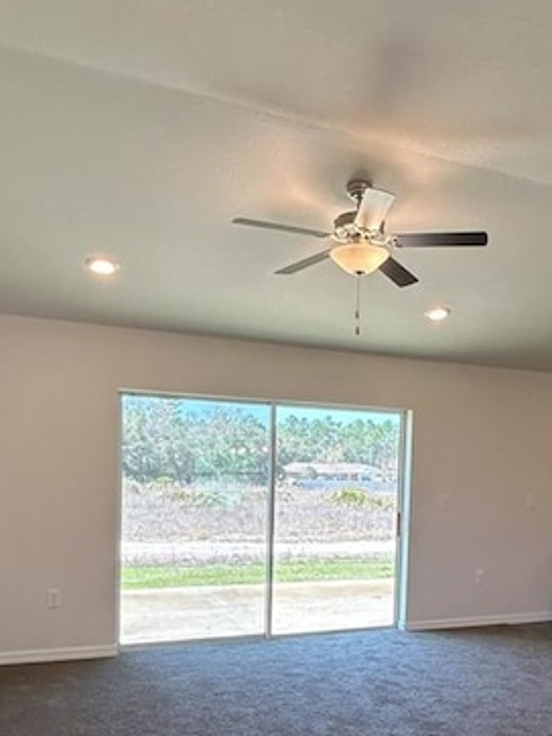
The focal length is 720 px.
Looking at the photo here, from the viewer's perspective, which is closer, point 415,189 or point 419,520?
point 415,189

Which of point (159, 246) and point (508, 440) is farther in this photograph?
point (508, 440)

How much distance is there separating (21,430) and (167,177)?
252 cm

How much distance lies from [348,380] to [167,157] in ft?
9.93

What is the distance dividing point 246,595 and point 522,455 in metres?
2.91

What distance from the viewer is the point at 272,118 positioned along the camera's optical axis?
127 inches

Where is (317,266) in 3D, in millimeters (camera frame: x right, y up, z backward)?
(298, 579, -4696)

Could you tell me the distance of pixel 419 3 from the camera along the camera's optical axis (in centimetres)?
244

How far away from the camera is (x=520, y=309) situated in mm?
5194

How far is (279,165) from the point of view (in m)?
3.55

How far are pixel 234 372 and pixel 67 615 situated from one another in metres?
2.23

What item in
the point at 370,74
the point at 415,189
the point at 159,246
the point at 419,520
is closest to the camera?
the point at 370,74

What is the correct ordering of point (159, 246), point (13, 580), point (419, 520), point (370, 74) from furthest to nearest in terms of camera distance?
point (419, 520) > point (13, 580) > point (159, 246) > point (370, 74)

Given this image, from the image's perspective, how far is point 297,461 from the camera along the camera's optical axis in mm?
6073

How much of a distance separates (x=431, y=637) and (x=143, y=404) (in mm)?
3052

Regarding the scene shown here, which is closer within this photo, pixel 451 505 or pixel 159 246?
pixel 159 246

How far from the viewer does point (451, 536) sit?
20.6 feet

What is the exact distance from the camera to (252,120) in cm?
326

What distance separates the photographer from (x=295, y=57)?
2.79 m

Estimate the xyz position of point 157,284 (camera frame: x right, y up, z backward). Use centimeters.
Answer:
(-70, 46, -495)

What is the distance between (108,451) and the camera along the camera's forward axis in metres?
5.58

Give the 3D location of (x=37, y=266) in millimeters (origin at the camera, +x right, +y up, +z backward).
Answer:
(-1352, 523, -4736)

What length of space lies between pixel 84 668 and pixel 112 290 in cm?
260
